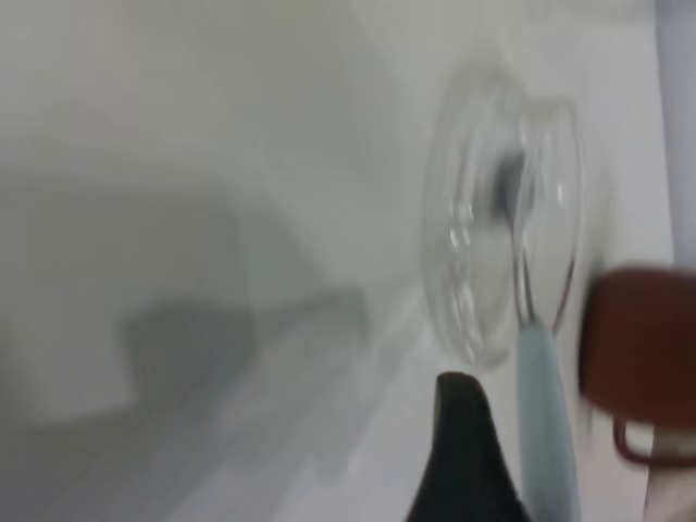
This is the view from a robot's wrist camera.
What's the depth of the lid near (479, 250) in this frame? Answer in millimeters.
Approx. 220 millimeters.
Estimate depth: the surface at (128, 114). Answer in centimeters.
Approx. 9.2 centimeters.
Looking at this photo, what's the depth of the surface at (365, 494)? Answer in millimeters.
Approx. 167 millimeters.
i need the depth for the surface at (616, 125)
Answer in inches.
Approx. 16.4 inches.
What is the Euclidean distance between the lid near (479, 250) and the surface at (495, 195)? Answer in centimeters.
Approx. 2.2 centimeters.
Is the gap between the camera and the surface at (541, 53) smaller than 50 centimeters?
Yes.
